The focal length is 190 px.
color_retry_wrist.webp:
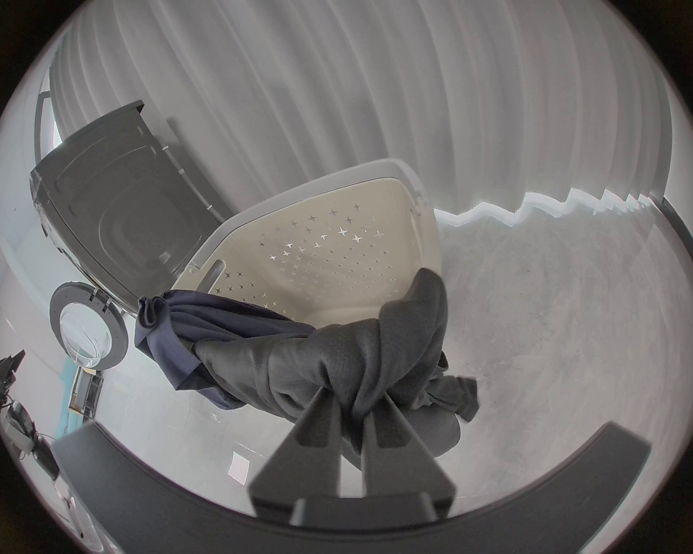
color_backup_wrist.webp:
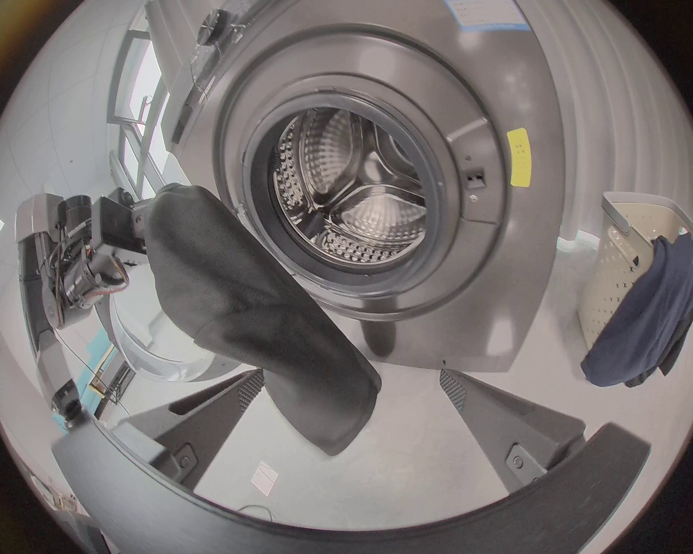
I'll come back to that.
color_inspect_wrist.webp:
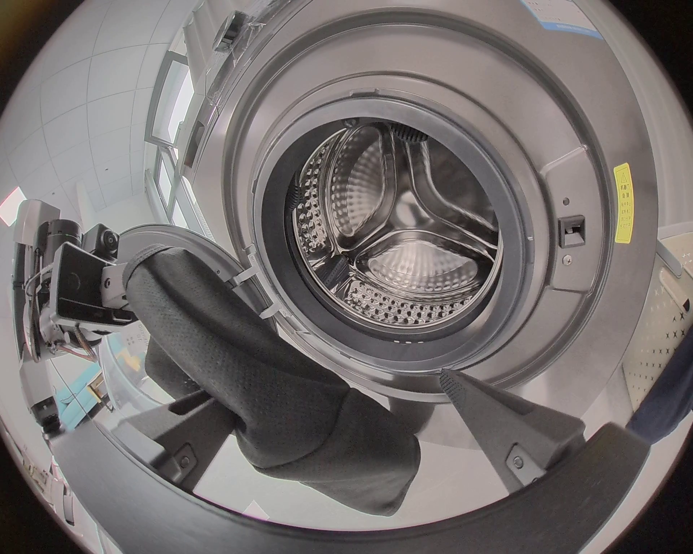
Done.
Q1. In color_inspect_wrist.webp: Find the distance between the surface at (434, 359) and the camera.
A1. It's roughly 198 mm from the lens.

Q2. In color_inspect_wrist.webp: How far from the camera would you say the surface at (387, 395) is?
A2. Close to 283 mm.

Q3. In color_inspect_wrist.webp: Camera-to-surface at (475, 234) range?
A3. Estimated at 352 mm.

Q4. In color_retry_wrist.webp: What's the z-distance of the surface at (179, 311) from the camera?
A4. 207 mm or so.

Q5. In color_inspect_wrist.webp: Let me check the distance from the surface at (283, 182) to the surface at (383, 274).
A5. Best guess: 386 mm.

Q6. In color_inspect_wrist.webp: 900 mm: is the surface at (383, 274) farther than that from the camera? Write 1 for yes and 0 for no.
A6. 0

